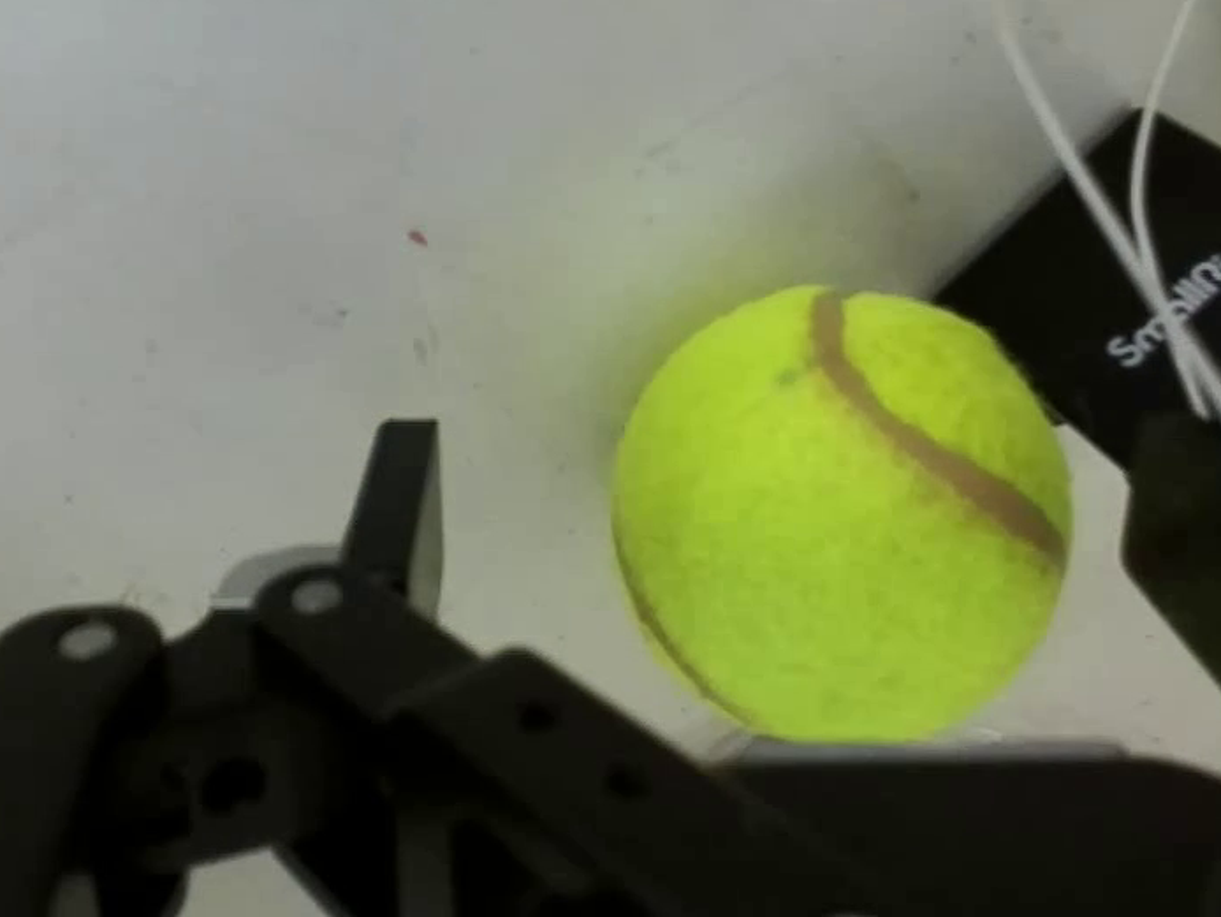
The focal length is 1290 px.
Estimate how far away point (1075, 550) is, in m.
0.283
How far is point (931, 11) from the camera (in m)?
0.177
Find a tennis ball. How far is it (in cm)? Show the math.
Location: (841, 500)
Edge pixels: (614, 513), (1070, 513)
Apparent size = 1070 − 614 = 456 px
Physical size ≈ 5.9 cm
Depth = focal length × physical size ÷ apparent size = 1290 × 5.9 ÷ 456 = 16.7 cm
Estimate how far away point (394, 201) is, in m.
0.158
